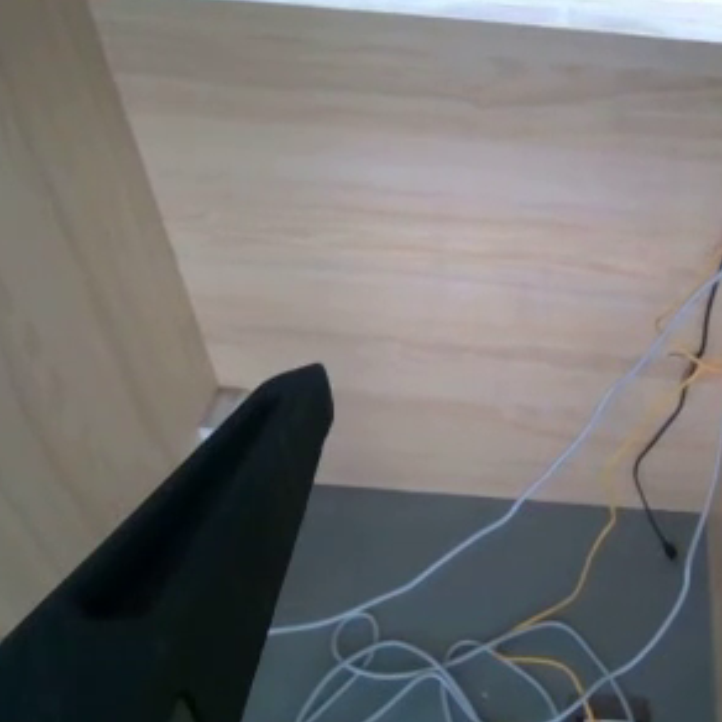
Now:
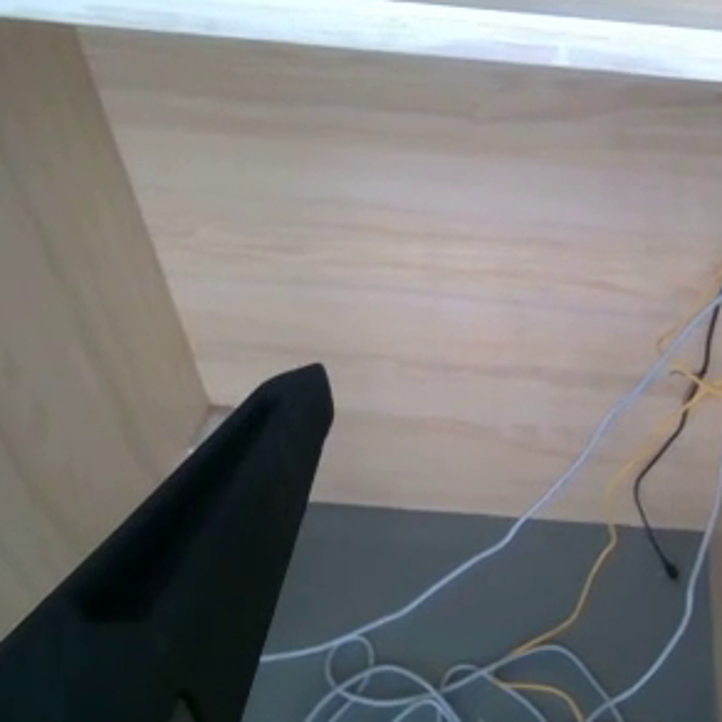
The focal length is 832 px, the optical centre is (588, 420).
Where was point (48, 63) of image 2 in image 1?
[66, 47]
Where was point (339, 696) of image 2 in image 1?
[345, 669]
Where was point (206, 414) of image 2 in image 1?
[215, 396]
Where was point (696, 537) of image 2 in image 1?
[693, 518]
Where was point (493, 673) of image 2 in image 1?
[495, 648]
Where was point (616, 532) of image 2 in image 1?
[616, 513]
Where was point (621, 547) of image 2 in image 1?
[620, 527]
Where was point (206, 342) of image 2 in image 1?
[216, 324]
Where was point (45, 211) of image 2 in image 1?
[63, 191]
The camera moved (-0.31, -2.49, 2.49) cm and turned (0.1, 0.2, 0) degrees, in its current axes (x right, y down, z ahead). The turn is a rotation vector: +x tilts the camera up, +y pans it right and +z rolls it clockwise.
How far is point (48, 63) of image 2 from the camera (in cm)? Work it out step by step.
Match in image 1: (66, 47)
Lens distortion: small
Corrected for the turn = (66, 47) rotated by (-0.1, -0.2, 0) degrees = (62, 48)
Disparity in y = 48 - 63 = -15 px
Pixels from centre = 48 - 420 = -372 px
Depth = (focal length × move down - pixels from centre × move ahead) / disparity = (832 × (-2.49) - (-372) × 2.49) / (-15) = (-2071.68 - (-926.28)) / (-15) = -1145.4 / (-15) = 76.4 cm
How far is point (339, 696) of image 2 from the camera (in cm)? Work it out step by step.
Match in image 1: (345, 669)
Lens distortion: small
Corrected for the turn = (345, 669) rotated by (-0.1, -0.2, 0) degrees = (342, 671)
Disparity in y = 671 - 696 = -25 px
Pixels from centre = 671 - 420 = 251 px
Depth = (focal length × move down - pixels from centre × move ahead) / disparity = (832 × (-2.49) - 251 × 2.49) / (-25) = (-2071.68 - 624.99) / (-25) = -2696.67 / (-25) = 107.9 cm
